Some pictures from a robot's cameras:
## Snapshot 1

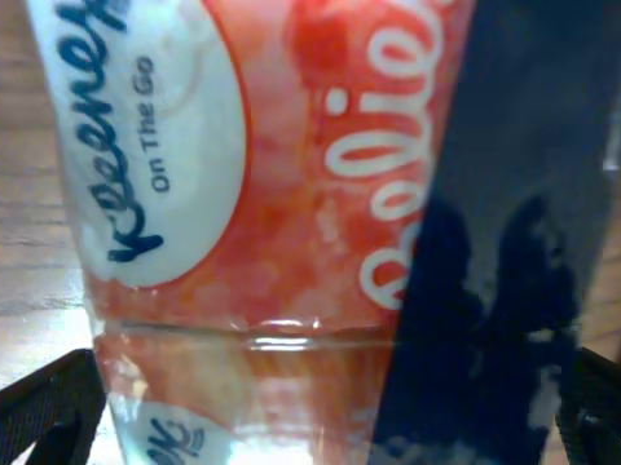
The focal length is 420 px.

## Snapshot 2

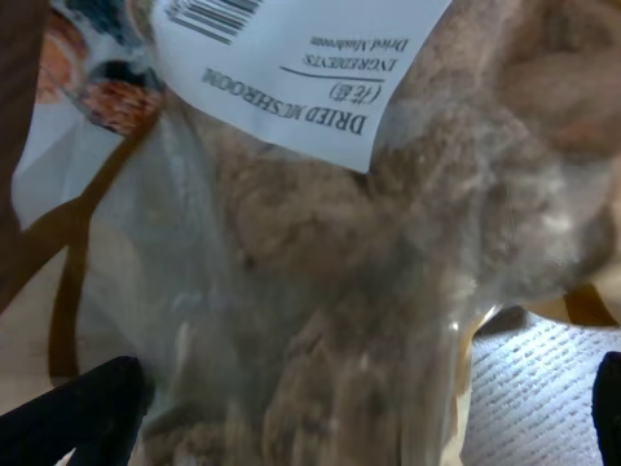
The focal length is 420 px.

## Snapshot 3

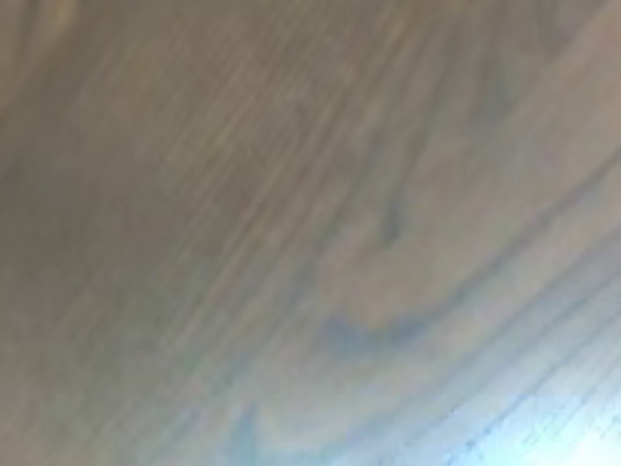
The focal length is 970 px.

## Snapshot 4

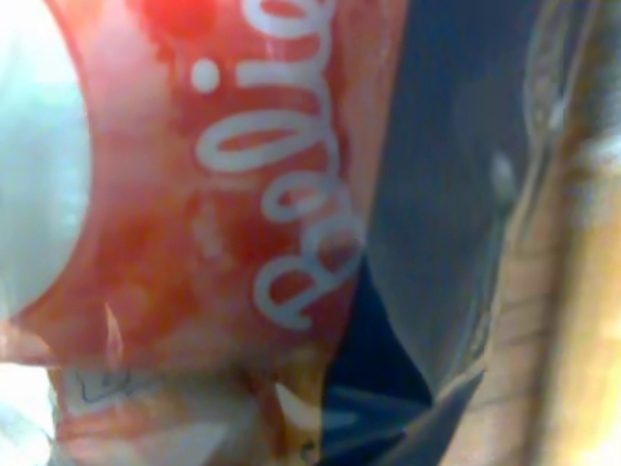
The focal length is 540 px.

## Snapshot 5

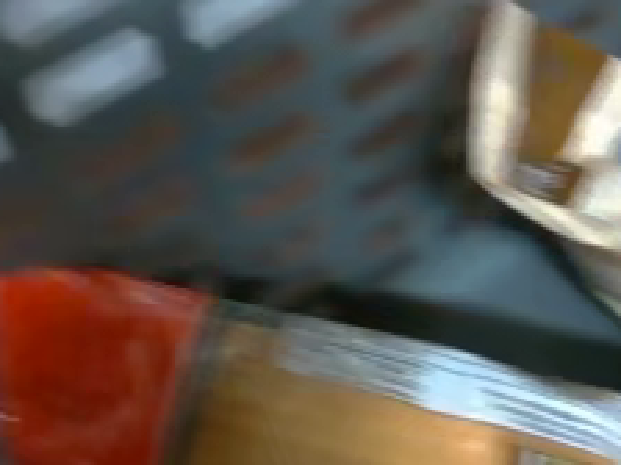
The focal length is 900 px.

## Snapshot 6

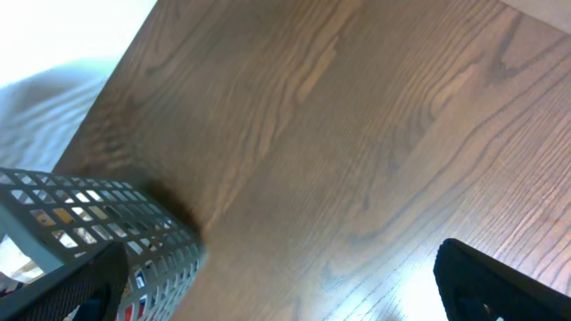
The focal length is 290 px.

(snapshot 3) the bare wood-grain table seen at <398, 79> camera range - 44.1 centimeters
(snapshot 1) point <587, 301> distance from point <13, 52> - 16.5 centimeters
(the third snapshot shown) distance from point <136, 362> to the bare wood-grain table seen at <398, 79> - 17.9 centimeters
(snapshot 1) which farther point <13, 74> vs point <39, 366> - point <39, 366>
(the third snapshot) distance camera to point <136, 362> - 45.9 centimeters
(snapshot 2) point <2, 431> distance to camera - 6.7 centimeters
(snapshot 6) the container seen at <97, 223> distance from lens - 34.1 centimeters
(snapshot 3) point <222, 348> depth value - 45.6 centimeters
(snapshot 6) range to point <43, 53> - 44.9 centimeters
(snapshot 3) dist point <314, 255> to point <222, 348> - 6.1 centimeters
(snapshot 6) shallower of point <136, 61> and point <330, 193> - point <330, 193>
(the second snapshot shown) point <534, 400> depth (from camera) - 11.5 centimeters
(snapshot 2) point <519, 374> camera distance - 11.3 centimeters
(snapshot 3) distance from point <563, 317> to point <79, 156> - 22.9 centimeters
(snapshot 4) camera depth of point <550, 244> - 15.2 centimeters
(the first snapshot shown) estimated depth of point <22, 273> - 12.4 centimeters
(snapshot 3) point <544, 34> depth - 43.6 centimeters
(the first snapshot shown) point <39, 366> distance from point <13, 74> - 8.8 centimeters
